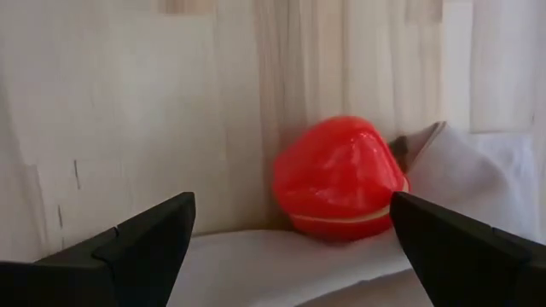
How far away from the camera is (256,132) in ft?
0.492

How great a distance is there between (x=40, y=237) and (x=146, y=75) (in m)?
0.093

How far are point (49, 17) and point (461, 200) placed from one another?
0.773 feet

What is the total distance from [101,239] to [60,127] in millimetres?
90

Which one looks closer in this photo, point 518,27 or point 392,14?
point 392,14

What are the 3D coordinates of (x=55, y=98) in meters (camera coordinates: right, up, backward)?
(-0.099, 0.026, -0.126)

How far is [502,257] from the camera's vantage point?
62 millimetres

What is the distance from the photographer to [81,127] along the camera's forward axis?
5.12 inches

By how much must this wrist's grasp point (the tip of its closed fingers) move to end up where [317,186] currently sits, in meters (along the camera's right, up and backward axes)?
(0.010, 0.005, -0.016)

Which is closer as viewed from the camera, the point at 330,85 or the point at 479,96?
the point at 330,85

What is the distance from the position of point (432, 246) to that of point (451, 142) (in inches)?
4.49

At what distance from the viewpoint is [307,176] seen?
0.413 feet

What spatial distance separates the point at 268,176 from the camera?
15.5 cm

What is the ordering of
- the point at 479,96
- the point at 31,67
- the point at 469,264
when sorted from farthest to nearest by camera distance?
the point at 479,96
the point at 31,67
the point at 469,264

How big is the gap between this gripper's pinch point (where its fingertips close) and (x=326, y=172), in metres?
0.022

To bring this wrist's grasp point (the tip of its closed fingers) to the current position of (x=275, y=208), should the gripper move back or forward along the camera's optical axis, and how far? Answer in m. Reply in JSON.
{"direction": "forward", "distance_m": 0.048}

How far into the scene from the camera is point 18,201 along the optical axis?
0.128 metres

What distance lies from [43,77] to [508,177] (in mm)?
279

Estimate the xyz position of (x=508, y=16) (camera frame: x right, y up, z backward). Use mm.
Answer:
(156, 91, -180)

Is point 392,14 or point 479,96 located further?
point 479,96

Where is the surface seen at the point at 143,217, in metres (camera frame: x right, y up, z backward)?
(-0.037, -0.018, -0.081)

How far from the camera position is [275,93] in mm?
150

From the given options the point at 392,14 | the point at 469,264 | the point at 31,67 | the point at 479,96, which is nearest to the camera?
the point at 469,264

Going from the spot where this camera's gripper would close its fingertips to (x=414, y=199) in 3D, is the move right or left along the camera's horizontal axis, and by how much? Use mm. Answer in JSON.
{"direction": "right", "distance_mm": 40}

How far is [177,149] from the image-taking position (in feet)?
0.464

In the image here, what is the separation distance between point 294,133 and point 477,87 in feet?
0.427

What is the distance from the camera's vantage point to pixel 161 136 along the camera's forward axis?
0.139 metres
